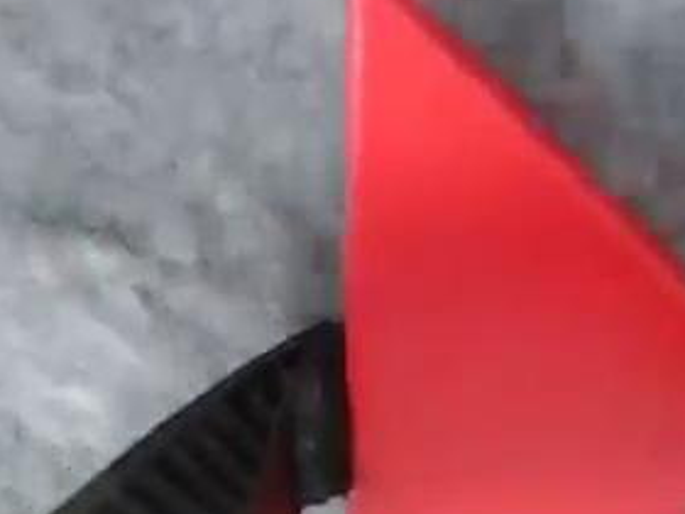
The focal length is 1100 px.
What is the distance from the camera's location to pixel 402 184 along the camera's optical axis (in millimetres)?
101

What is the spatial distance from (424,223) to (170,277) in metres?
0.030

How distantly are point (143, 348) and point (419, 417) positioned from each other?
0.031 m

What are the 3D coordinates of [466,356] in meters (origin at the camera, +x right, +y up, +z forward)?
(0.012, -0.010, 0.110)

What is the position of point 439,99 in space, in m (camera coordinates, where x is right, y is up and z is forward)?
(0.008, 0.014, 0.096)

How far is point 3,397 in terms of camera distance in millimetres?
127

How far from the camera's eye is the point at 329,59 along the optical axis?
10.4 cm

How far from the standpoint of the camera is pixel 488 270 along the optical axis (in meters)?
0.105

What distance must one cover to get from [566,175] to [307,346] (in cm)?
3.3

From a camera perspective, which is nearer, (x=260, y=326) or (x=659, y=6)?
(x=659, y=6)

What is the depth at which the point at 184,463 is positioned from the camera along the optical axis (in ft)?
0.335

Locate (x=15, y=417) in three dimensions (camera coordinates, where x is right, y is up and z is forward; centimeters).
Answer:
(-3.6, -1.8, 12.8)

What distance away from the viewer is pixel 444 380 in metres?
0.112

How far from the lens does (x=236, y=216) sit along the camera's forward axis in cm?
11.3

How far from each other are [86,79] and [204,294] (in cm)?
2.5

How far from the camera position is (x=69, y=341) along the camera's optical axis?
122mm

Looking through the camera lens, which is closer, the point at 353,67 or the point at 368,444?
the point at 353,67

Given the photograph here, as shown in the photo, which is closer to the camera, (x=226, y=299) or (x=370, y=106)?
(x=370, y=106)

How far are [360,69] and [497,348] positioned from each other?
0.032 m

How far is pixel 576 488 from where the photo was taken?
0.116 m
